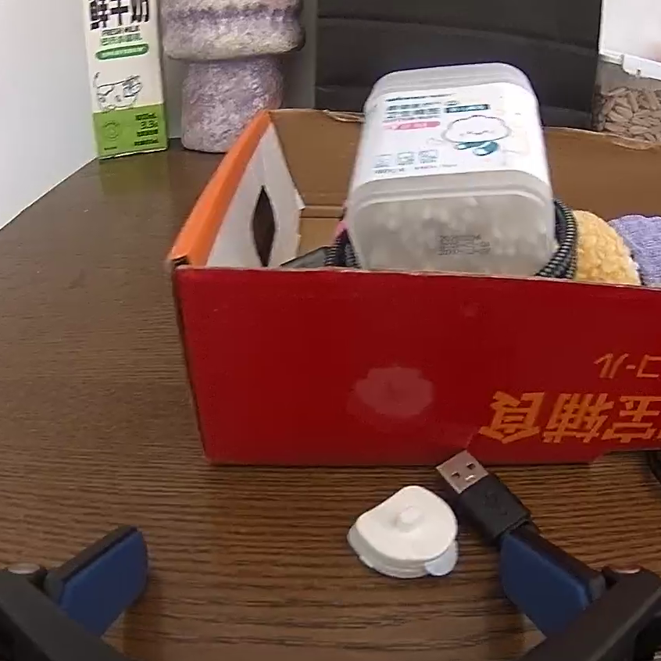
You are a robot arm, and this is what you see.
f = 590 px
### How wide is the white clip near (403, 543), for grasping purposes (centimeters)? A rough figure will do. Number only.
3

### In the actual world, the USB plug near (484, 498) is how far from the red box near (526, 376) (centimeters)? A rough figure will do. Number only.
4

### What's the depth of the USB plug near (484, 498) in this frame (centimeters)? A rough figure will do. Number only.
16

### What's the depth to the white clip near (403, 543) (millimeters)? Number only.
152

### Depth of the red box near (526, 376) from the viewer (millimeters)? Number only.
161

